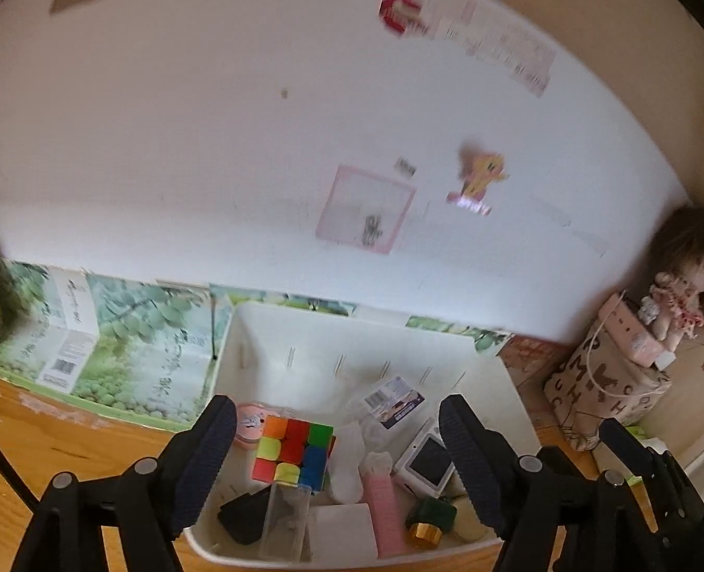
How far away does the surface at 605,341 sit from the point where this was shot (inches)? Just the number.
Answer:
14.3
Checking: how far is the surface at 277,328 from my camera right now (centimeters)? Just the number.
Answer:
33.3
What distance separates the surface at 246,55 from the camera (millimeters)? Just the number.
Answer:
191
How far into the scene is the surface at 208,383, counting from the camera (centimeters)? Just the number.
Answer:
31.5
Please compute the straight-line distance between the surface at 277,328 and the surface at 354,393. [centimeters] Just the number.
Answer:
12.1
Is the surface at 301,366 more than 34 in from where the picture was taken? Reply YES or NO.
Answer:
NO.
